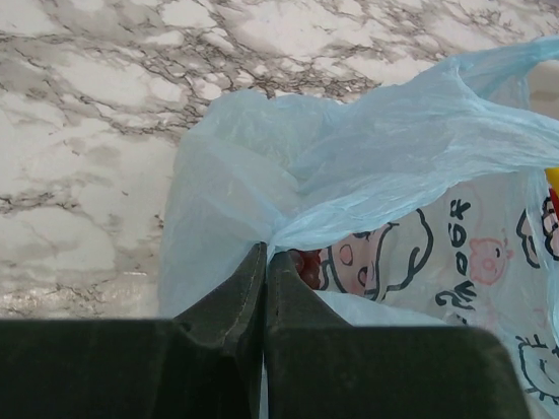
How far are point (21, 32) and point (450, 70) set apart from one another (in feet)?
1.20

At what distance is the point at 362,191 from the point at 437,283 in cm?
16.9

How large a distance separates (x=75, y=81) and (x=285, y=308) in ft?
1.18

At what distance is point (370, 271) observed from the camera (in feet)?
1.18

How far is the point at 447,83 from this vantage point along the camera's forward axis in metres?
0.21

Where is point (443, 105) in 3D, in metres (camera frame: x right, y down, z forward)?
(0.087, -0.055, 0.207)

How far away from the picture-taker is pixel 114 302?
1.030 ft

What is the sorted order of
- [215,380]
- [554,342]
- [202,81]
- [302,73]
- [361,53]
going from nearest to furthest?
1. [215,380]
2. [554,342]
3. [202,81]
4. [302,73]
5. [361,53]

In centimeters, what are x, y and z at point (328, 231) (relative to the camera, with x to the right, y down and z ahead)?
(1.9, 0.9, 15.5)

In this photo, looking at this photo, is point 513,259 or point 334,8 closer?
point 513,259

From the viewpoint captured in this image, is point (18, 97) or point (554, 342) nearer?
point (554, 342)

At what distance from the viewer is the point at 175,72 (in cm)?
40.1

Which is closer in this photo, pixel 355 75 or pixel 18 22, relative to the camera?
pixel 18 22

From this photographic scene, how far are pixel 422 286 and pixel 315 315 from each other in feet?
0.85

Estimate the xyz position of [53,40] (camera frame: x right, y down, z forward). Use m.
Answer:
(-0.209, -0.157, 0.366)

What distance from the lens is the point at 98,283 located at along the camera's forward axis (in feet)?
1.03

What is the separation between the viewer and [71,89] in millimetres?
357

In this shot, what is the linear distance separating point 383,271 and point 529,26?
2.048 feet

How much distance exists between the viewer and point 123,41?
39.1cm

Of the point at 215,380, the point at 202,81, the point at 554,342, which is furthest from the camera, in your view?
the point at 202,81

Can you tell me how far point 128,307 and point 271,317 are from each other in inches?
10.58

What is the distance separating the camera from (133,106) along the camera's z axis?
0.37m

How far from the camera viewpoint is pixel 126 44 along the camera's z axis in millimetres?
391
